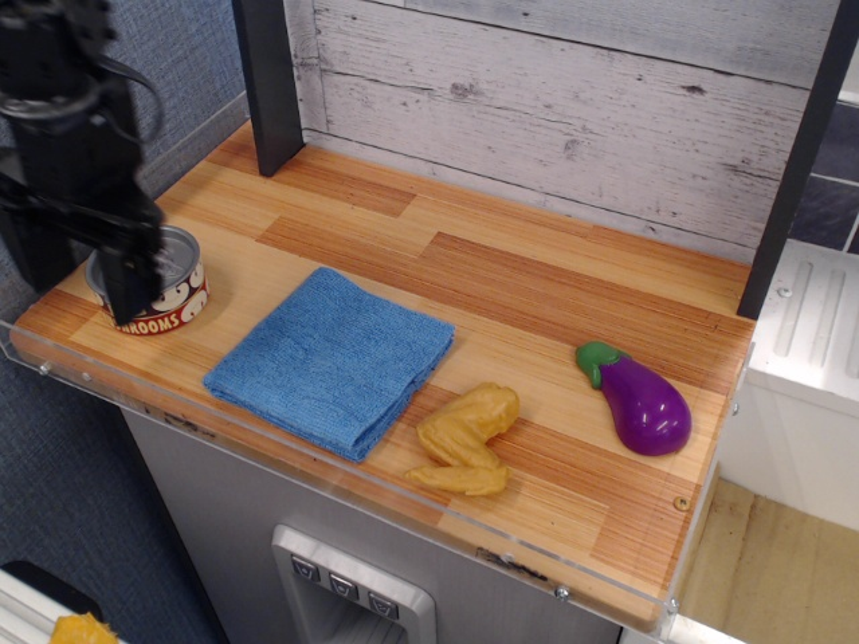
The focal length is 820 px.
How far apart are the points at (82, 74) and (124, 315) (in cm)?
10.8
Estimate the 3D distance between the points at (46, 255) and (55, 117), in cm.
9.9
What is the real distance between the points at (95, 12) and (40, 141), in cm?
5.6
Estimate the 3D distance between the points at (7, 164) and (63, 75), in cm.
7.4
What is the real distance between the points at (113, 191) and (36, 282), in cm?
7.6
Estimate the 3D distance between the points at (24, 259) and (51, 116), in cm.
9.5
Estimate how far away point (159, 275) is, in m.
0.388
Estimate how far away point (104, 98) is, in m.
0.345
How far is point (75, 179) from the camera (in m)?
0.346
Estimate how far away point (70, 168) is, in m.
0.341
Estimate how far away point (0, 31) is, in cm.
30.4
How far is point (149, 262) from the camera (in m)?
0.361
